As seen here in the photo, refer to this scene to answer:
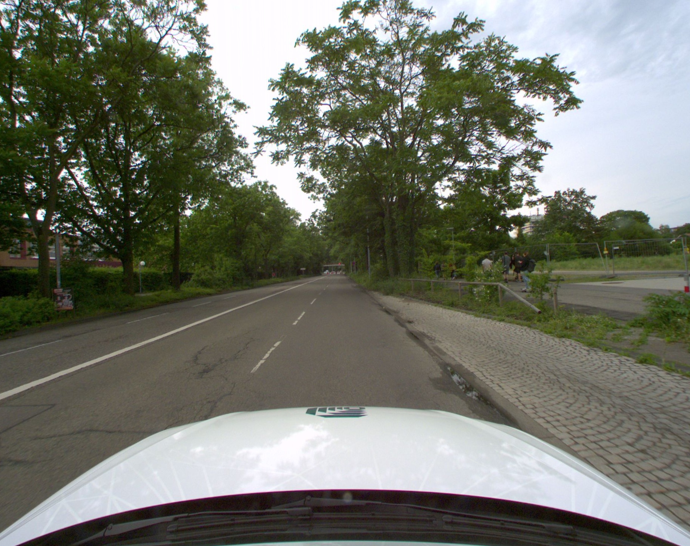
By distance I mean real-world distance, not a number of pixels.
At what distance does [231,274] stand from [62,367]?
107 ft

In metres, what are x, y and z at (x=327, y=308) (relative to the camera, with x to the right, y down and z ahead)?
(-0.69, 1.34, 14.11)

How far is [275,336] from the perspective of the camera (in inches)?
328

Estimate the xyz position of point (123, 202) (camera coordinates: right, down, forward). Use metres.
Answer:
(-12.85, -4.01, 20.39)

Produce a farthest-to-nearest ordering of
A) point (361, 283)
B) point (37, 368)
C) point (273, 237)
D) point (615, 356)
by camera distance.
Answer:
1. point (273, 237)
2. point (361, 283)
3. point (37, 368)
4. point (615, 356)

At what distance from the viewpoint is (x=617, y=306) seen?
9329 mm

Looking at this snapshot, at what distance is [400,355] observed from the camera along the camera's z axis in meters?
6.23

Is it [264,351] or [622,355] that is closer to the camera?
[622,355]

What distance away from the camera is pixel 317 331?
8.86m

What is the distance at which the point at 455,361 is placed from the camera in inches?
227

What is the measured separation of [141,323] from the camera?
11703 mm

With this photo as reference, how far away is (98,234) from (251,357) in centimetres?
1918

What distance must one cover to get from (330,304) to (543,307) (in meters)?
8.28

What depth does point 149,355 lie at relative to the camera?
662 cm

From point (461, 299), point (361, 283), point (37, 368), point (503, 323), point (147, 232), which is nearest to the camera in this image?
point (37, 368)

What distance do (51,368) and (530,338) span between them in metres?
8.46

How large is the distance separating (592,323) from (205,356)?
292 inches

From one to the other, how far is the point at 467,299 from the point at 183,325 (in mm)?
9523

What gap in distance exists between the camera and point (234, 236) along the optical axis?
42.1 meters

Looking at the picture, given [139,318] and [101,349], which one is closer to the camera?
[101,349]

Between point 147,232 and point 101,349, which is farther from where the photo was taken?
point 147,232

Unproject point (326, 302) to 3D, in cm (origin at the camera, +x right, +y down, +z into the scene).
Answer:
(-87, 131, 1655)

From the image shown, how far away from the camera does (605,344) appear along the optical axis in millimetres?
5840
